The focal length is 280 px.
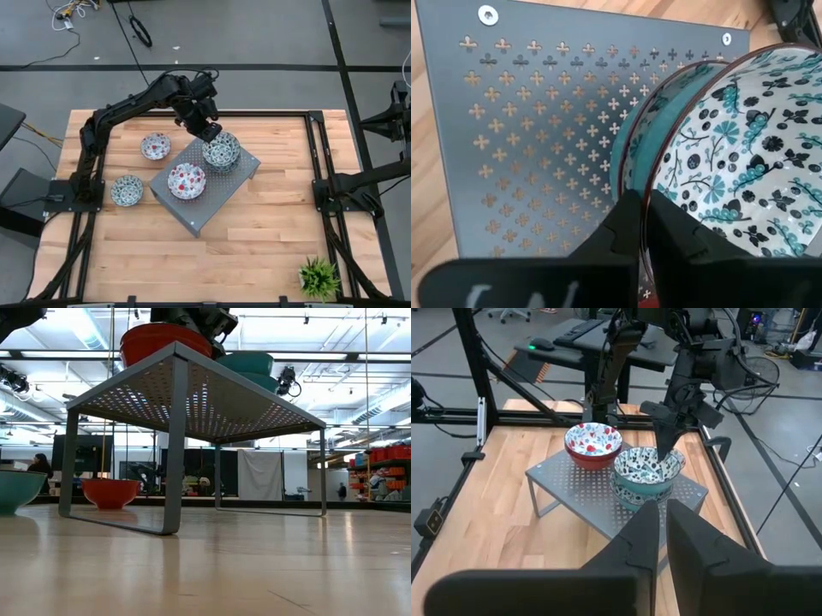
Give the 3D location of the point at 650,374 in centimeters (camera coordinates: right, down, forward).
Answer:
(40.5, -103.5, 325.9)

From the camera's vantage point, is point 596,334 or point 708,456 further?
point 596,334

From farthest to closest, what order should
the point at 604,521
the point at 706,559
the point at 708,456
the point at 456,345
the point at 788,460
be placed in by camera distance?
the point at 456,345, the point at 788,460, the point at 708,456, the point at 604,521, the point at 706,559

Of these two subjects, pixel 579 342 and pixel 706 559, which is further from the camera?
pixel 579 342

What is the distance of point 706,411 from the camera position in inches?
19.17

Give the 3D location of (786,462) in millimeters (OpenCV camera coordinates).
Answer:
(1431, 3, 2222)

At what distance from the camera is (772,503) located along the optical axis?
186.4 centimetres

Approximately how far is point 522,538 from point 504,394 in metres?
0.706

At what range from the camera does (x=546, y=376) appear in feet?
9.995

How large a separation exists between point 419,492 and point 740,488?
2.084 meters

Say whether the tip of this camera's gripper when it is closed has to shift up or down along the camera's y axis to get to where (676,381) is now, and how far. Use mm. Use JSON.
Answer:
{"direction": "up", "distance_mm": 163}

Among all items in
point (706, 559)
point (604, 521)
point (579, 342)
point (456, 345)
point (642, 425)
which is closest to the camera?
point (706, 559)

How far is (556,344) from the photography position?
133.0 cm

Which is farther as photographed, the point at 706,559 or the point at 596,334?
the point at 596,334

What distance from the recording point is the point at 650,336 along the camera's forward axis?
1.338 m

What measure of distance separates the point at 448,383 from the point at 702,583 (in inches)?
124.10

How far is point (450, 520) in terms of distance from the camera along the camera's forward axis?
664mm

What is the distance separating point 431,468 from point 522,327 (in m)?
2.923

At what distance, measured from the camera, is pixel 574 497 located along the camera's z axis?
1.795 feet

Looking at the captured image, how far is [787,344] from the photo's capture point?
4.204 metres

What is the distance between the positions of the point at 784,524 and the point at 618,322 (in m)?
1.707

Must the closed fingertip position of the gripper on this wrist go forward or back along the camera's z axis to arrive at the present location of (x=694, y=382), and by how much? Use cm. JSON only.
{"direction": "forward", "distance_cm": 36.8}

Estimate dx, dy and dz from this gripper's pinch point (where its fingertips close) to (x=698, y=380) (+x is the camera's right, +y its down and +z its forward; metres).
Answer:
(0.124, -0.161, 0.365)

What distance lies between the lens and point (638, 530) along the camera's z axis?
0.077 metres

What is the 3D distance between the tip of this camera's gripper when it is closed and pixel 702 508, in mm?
677

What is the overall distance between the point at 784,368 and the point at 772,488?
2740 millimetres

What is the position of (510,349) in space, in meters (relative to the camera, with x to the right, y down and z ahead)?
(-1.253, -1.344, 3.406)
